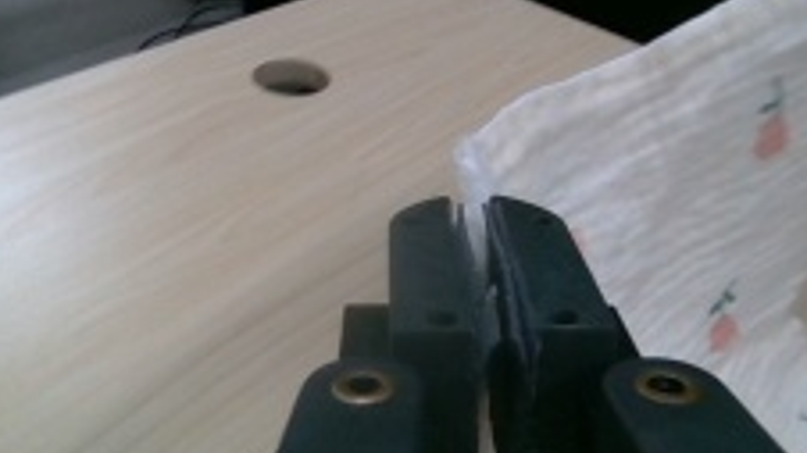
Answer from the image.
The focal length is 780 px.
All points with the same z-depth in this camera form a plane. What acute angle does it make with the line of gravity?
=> 38 deg
